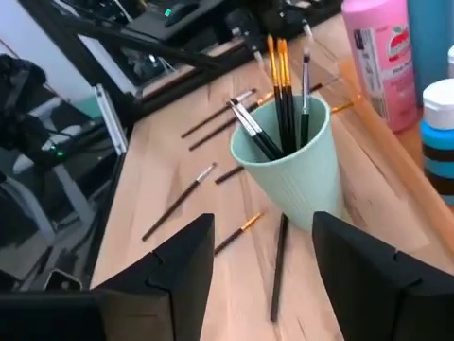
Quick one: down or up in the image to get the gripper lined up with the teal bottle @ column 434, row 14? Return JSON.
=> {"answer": "up"}
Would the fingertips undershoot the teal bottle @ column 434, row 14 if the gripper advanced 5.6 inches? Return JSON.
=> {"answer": true}
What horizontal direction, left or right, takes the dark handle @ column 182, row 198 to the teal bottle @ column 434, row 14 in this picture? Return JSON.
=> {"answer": "right"}
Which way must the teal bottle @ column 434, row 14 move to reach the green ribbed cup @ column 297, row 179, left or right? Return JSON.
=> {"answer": "left"}
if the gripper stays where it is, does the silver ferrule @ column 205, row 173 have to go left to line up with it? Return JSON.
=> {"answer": false}
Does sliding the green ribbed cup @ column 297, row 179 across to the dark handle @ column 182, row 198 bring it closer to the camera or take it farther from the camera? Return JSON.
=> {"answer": "farther"}
